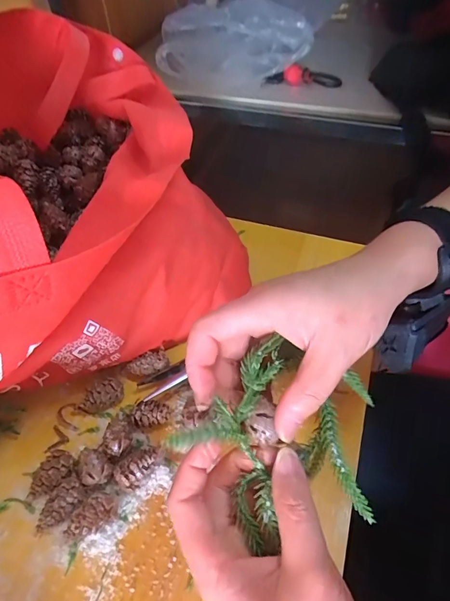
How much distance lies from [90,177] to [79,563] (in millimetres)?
339

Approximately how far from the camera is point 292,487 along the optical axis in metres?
0.186

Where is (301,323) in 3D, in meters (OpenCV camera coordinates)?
(0.039, 0.012, 0.198)

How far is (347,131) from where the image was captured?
0.573 m

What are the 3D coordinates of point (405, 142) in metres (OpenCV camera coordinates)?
(0.264, -0.231, 0.564)

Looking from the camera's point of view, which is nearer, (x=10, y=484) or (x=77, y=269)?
(x=77, y=269)

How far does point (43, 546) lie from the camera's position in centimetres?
26.4

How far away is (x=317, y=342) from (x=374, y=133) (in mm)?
480

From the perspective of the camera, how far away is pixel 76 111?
459mm

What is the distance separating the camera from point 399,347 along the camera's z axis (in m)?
0.255

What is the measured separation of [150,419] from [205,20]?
0.621 meters

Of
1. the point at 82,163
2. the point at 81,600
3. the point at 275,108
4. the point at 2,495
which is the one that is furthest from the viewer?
the point at 275,108

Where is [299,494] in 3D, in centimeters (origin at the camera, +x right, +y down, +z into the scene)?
(3.5, 9.2, 18.3)

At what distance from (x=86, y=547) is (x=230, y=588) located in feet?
0.474

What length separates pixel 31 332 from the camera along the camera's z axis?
212 mm

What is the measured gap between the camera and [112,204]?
0.272m

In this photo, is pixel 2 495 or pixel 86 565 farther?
pixel 2 495

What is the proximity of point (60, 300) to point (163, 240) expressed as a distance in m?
0.125

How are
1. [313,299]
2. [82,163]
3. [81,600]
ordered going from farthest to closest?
1. [82,163]
2. [81,600]
3. [313,299]

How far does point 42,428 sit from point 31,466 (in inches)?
1.19

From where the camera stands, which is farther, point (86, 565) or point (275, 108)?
point (275, 108)

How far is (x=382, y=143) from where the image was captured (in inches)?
22.52

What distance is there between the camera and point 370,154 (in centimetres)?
59.8
